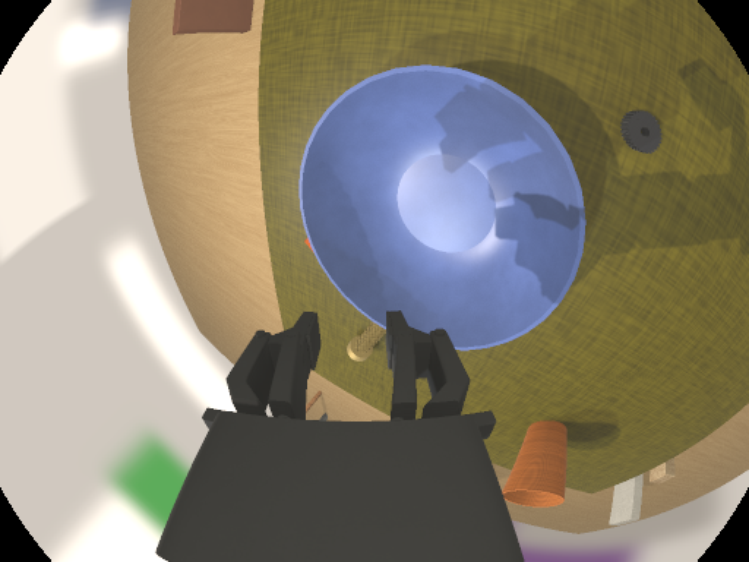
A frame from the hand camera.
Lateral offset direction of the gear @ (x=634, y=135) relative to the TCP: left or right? right
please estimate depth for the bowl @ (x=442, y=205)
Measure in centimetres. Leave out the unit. 19.2
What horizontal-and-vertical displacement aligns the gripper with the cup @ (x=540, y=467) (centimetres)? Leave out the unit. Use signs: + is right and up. [+19.4, -19.0]
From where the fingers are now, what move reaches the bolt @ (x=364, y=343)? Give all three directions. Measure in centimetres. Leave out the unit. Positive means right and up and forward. [+0.4, -10.5, +13.6]
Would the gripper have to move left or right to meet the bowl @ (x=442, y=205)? right
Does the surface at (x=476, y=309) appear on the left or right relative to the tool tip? right
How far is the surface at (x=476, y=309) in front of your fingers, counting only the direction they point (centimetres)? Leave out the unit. 4.9
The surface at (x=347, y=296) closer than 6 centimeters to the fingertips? No.
